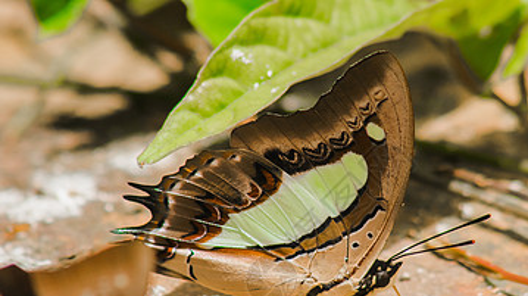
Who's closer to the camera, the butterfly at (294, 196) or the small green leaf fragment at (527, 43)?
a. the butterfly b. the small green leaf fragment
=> a
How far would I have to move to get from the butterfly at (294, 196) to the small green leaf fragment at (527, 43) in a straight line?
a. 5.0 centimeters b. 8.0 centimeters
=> b
